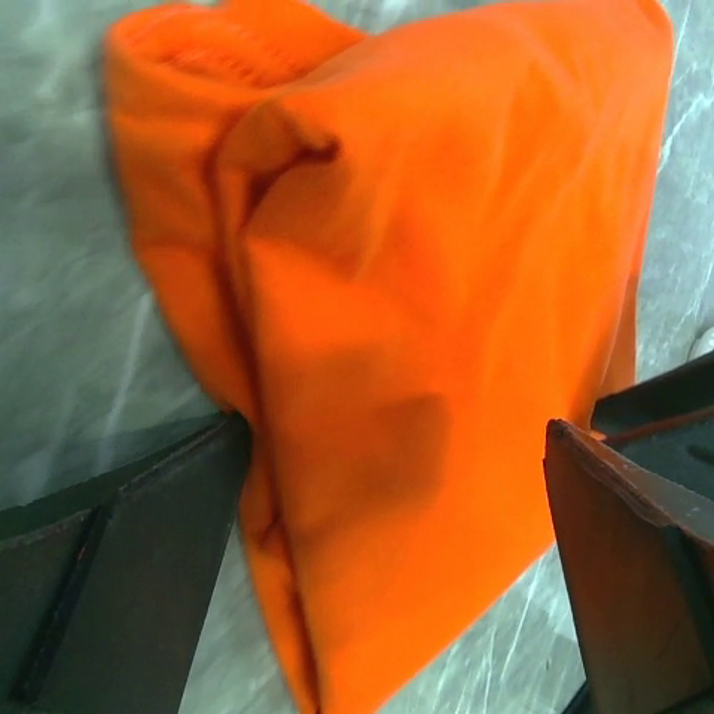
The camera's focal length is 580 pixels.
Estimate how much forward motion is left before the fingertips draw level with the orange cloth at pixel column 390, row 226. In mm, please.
29 mm.

